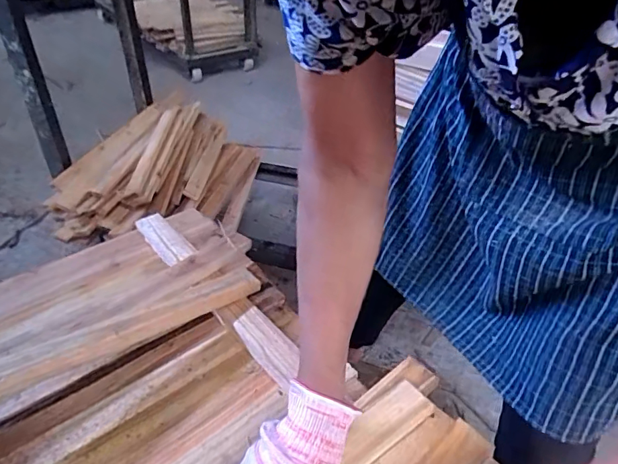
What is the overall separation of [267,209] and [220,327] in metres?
0.942

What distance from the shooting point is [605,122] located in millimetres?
238

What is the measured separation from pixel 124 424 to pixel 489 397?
2.714 ft

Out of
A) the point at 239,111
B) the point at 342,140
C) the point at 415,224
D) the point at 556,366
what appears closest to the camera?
the point at 342,140

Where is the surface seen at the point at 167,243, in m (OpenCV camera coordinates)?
(-0.223, 0.019, 0.739)

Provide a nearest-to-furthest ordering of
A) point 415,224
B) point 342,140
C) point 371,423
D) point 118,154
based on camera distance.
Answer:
point 342,140, point 371,423, point 415,224, point 118,154

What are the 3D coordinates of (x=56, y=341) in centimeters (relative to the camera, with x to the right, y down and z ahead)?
(-28.8, 12.5, 53.4)

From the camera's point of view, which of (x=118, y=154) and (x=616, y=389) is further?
(x=118, y=154)

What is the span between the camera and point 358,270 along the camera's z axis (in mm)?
414

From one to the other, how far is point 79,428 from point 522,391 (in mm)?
507

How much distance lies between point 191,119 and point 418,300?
3.306 ft

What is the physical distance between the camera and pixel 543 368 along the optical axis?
0.528 metres

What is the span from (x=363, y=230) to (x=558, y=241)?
9.43 inches

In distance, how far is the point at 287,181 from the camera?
1.645 meters

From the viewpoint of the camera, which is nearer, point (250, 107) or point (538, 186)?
point (538, 186)

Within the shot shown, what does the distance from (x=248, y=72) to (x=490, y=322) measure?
220.7cm

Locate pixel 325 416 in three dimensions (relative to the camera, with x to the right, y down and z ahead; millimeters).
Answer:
(14, 157, 399)

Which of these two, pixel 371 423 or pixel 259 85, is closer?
pixel 371 423

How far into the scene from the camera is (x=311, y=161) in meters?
0.394

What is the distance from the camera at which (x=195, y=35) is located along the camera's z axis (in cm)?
240.6

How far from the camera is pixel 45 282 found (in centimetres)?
69.5

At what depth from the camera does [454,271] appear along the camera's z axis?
678mm

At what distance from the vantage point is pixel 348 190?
0.391 m
